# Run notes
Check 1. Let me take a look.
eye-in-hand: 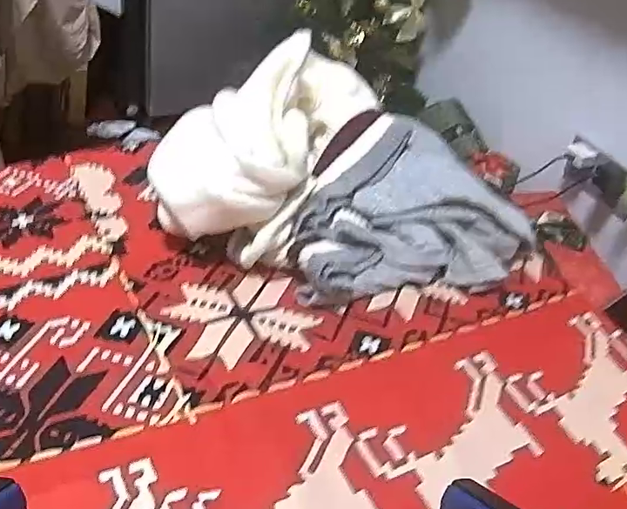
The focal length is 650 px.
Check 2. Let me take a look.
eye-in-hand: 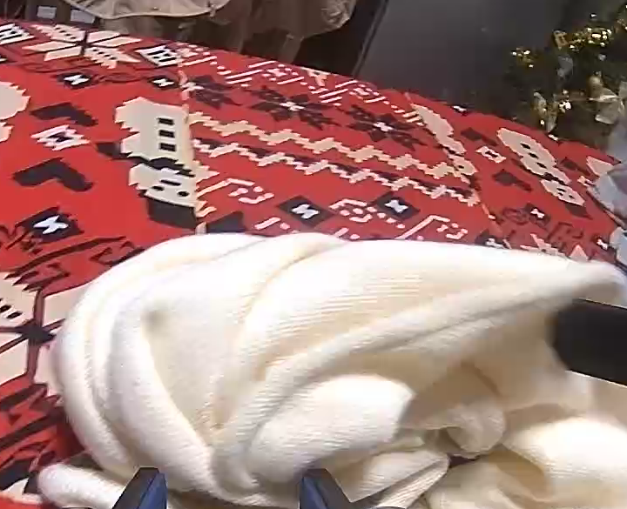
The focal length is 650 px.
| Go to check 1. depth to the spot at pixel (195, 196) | 41.8 cm |
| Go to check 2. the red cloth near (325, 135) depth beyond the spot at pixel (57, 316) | 22.5 cm |
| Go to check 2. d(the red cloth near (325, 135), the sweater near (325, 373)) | 35.2 cm |
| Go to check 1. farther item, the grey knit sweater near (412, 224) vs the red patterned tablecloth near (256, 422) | the grey knit sweater |
